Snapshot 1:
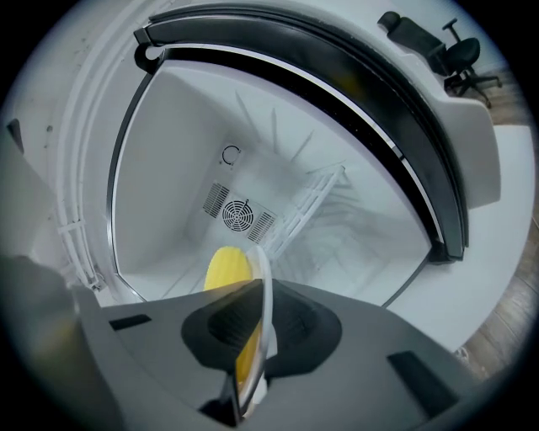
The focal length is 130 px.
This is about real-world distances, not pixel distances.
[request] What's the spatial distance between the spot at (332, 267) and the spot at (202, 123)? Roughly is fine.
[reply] It's about 40 centimeters.
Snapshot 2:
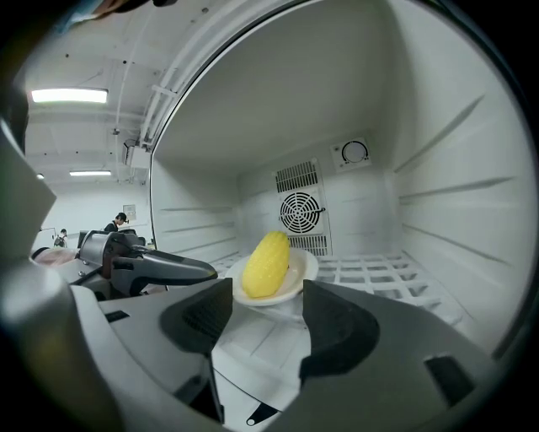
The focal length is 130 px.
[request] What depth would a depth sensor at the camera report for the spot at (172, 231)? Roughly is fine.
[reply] Roughly 20 centimeters.
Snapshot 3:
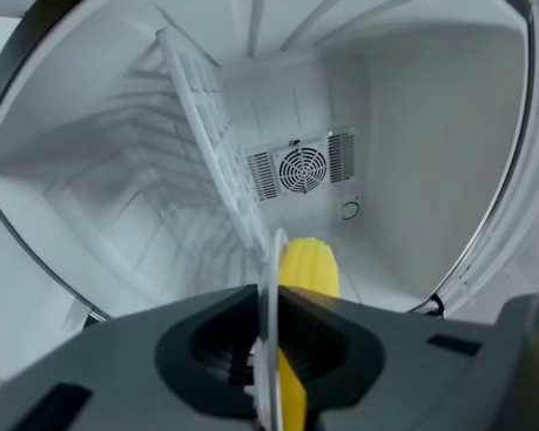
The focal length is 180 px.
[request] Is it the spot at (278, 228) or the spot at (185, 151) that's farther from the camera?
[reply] I'd go with the spot at (278, 228).
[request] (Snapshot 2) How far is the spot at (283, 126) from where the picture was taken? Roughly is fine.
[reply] Roughly 18 centimeters from the viewpoint.
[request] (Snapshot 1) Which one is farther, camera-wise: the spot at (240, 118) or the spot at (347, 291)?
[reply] The spot at (347, 291) is further.
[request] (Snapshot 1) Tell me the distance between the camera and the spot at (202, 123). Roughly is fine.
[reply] It's 18 centimeters away.
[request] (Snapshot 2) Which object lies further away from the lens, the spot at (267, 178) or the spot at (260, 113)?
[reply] That's the spot at (267, 178).
